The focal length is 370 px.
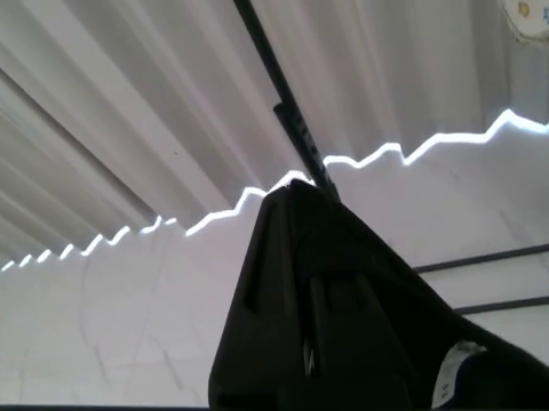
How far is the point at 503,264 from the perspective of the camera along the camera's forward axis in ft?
3.390

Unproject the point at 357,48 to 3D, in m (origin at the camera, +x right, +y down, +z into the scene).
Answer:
(0.236, -0.450, 1.072)

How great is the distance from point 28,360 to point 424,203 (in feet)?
5.459

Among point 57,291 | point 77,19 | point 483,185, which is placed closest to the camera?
point 77,19

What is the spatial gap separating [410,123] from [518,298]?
24.42 inches

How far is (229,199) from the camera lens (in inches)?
58.08

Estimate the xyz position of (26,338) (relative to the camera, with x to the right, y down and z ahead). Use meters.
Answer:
(-1.077, 0.580, 1.548)

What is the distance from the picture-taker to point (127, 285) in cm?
150.4

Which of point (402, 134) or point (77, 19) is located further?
point (402, 134)

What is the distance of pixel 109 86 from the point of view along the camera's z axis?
106.2 centimetres

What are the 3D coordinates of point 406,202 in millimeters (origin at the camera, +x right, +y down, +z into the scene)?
(442, -9, 1269)

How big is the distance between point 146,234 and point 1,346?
81.9 centimetres

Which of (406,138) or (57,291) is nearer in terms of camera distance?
(406,138)

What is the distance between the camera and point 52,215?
162.0cm

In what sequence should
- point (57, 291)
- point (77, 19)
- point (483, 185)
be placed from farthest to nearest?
point (57, 291) > point (483, 185) > point (77, 19)

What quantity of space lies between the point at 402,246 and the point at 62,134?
1185 mm

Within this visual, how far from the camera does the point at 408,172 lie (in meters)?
1.334

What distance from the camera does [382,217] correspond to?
4.181ft

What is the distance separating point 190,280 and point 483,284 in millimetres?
966

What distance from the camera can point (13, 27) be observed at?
0.924m

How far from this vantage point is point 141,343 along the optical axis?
130.7cm

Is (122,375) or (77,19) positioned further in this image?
(122,375)

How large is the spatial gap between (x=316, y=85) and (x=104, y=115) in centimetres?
67.1
